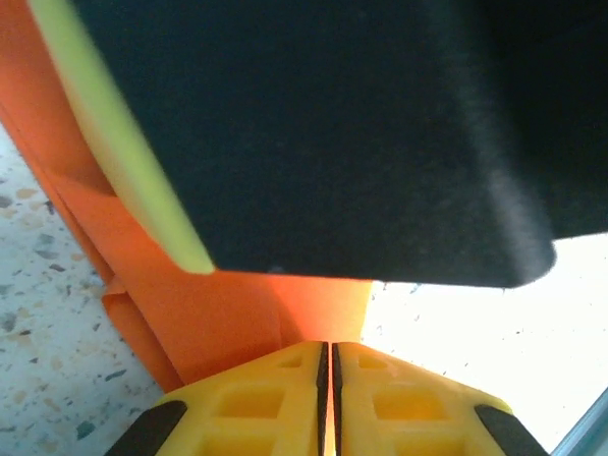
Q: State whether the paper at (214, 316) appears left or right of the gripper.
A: Left.
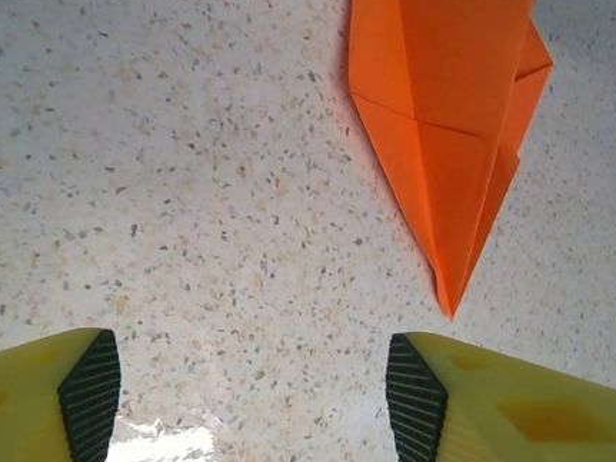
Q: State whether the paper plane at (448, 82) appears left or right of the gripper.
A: Right.
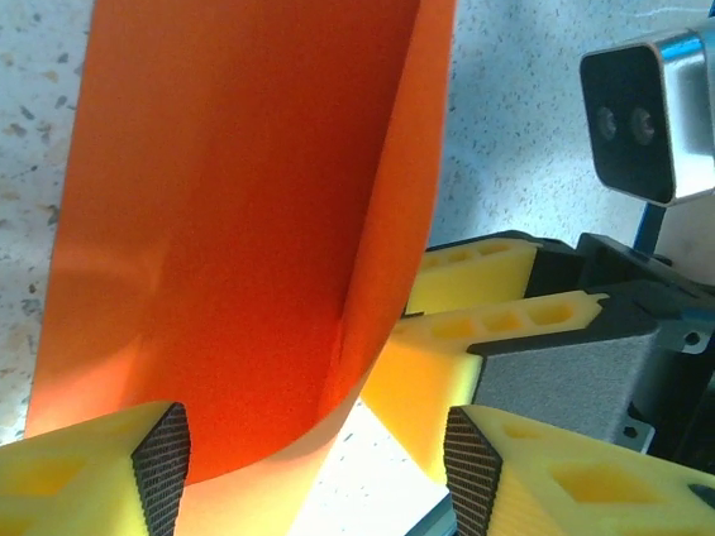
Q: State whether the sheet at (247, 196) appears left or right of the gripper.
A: Left.
